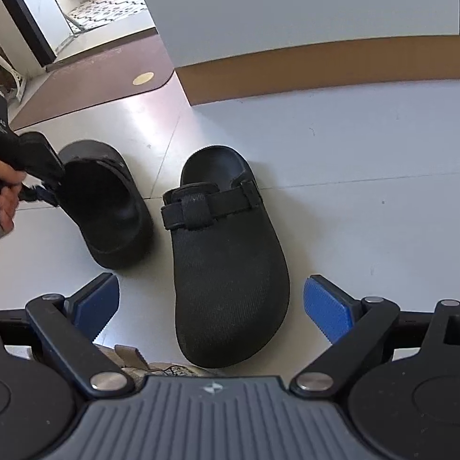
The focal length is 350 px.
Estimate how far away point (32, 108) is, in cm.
99.1
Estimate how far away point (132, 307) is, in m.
0.41
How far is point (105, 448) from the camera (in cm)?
4.2
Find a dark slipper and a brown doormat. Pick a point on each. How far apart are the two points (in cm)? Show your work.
Dark slipper: at (229, 263), depth ~ 33.7 cm
Brown doormat: at (135, 67), depth ~ 89.8 cm
Gap across the image ~ 48.0 cm
Depth gap = 89.8 - 33.7 = 56.1 cm
Straight-line distance = sqrt(gap across the image**2 + depth gap**2) = sqrt(48.0**2 + 56.1**2) = 73.8 cm
